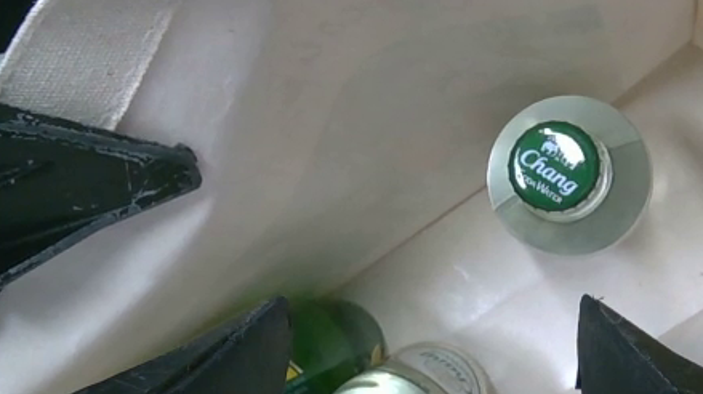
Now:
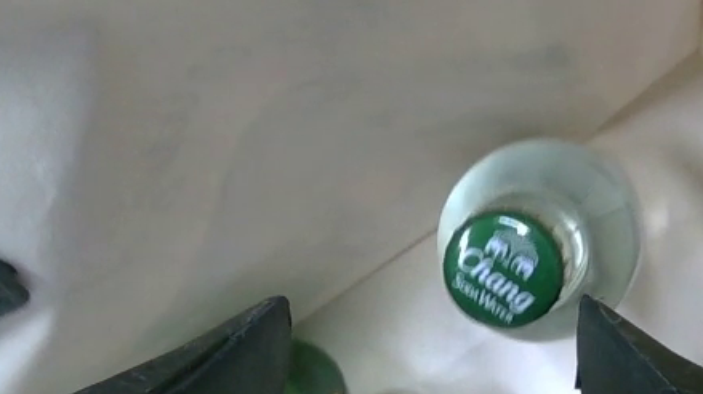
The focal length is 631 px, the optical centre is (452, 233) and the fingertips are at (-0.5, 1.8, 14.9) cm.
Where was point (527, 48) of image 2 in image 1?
[567, 14]
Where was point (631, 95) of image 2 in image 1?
[639, 75]
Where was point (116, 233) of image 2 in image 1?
[258, 144]
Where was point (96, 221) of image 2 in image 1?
[250, 131]
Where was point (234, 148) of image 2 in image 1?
[341, 90]
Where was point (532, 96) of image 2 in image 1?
[564, 62]
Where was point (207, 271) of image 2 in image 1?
[301, 199]
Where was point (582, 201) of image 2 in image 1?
[606, 134]
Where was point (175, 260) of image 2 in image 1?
[286, 181]
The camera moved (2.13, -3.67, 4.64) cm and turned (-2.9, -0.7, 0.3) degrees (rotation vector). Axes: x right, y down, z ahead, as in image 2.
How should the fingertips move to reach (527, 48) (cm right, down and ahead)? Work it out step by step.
Match in image 1: (567, 14)
Lens distortion: small
With the camera's turn undone = (567, 14) rotated by (2.9, 0.7, -0.3) degrees = (576, -24)
Parallax in y = -24 - 48 = -72 px
Pixels from centre = -24 - 233 = -257 px
Depth = (focal length * move down - pixels from centre * move ahead) / parallax = (631 * (-3.67) - (-257) * 4.64) / (-72) = (-2315.77 - (-1192.48)) / (-72) = -1123.29 / (-72) = 15.6 cm
Right of the camera = (x - centre x) * depth / focal length = (527 - 452) * 15.6 / 631 = 1.9 cm
Down from the camera = (y - centre y) * depth / focal length = (48 - 233) * 15.6 / 631 = -4.6 cm
Offset = (right, down, depth) - fingertips = (1.9, -4.6, 15.6) - (-0.5, 1.8, 14.9) = (2.4, -6.4, 0.7) cm
Between the fingers? no
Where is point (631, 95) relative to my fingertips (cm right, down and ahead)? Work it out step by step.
Match in image 1: (639, 75)
Lens distortion: small
With the camera's turn undone = (639, 75) rotated by (2.9, 0.7, -0.3) degrees = (649, 39)
Parallax in y = 39 - 95 = -56 px
Pixels from centre = 39 - 233 = -194 px
Depth = (focal length * move down - pixels from centre * move ahead) / parallax = (631 * (-3.67) - (-194) * 4.64) / (-56) = (-2315.77 - (-900.16)) / (-56) = -1415.61 / (-56) = 25.3 cm
Right of the camera = (x - centre x) * depth / focal length = (631 - 452) * 25.3 / 631 = 7.2 cm
Down from the camera = (y - centre y) * depth / focal length = (95 - 233) * 25.3 / 631 = -5.5 cm
Offset = (right, down, depth) - fingertips = (7.2, -5.5, 25.3) - (-0.5, 1.8, 14.9) = (7.7, -7.3, 10.4) cm
Between the fingers? no
